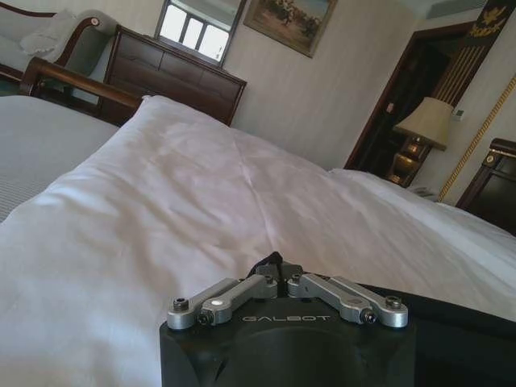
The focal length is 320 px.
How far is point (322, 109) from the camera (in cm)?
362.6
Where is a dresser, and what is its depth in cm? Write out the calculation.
Position in the image: (143, 68)
Edge pixels: (111, 54), (238, 103)
Size in pixels = √((238 - 111)² + (103 - 54)²) = 136 px
Actual size ≈ 113.4 cm
Depth = focal length × actual size / size in pixels = 320 × 113.4 / 136 = 266.8 cm
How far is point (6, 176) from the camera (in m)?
0.677
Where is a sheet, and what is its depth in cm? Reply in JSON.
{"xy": [185, 199], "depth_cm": 49.6}
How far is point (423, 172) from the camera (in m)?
2.696
